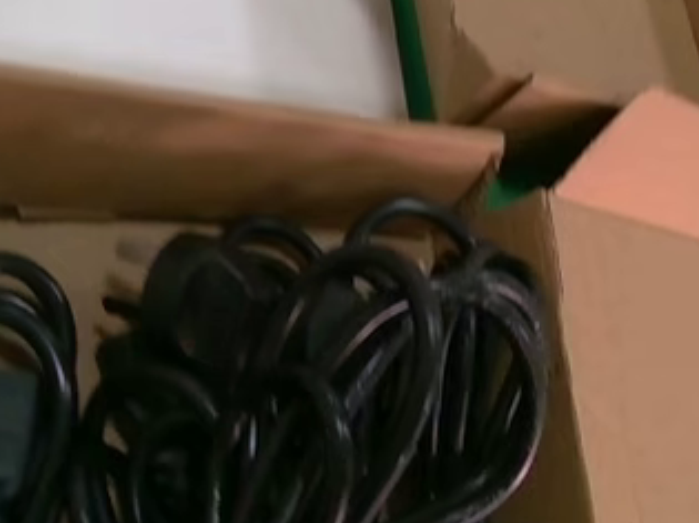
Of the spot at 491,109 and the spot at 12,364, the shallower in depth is the spot at 12,364.
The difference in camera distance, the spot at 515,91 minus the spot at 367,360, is 6.7 centimeters.
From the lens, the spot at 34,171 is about 24.6 centimeters away.
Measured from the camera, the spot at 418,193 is 29.5 centimeters away.
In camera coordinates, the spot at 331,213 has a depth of 29.8 centimeters.
